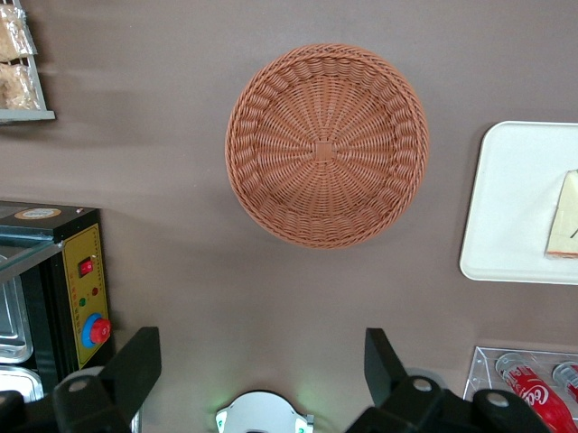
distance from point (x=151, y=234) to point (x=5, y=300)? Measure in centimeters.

23.5 cm

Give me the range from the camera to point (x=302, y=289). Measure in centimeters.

63.3 cm

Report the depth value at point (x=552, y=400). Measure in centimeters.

52.2 cm

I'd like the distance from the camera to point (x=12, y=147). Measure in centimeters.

58.4 cm

